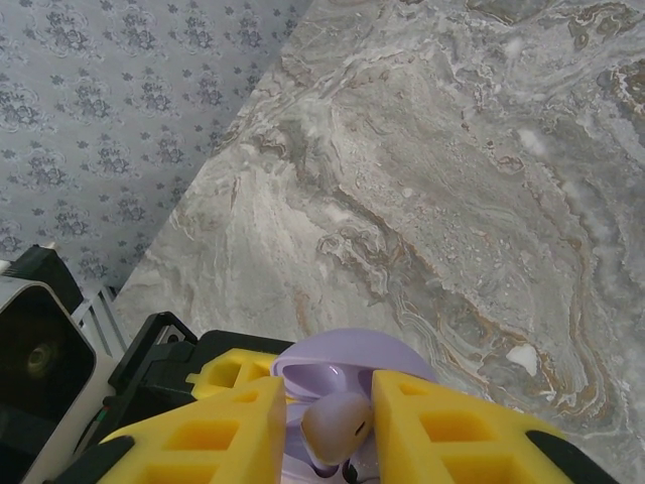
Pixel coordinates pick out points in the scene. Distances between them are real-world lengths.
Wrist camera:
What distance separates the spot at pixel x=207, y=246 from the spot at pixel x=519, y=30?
17.3 inches

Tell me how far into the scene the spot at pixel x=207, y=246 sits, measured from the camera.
21.3 inches

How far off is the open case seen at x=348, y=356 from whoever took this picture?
4.2 inches

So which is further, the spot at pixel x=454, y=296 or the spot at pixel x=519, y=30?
The spot at pixel x=519, y=30

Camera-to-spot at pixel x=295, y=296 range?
16.5 inches

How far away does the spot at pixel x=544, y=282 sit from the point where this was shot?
11.3 inches

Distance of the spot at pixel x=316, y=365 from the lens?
4.2 inches

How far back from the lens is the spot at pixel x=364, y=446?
3.8 inches

